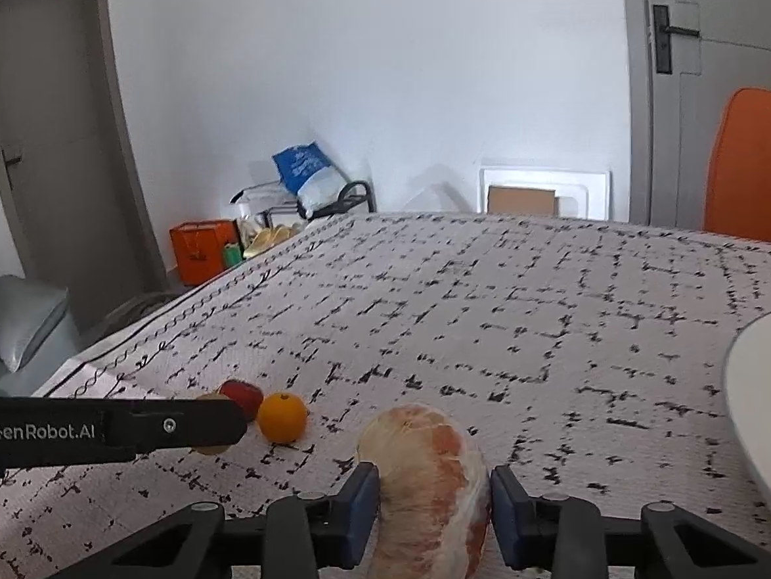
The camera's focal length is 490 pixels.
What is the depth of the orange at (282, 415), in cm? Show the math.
Actual size ~ 2.5 cm
Opposite edges: (275, 444), (288, 393)
Size in pixels = sqrt((288 - 275)**2 + (444 - 393)**2) = 53 px
Depth = focal length * actual size / size in pixels = 490 * 2.5 / 53 = 23.1 cm
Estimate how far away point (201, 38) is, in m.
1.766
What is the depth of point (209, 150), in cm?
210.4
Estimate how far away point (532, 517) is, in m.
0.096
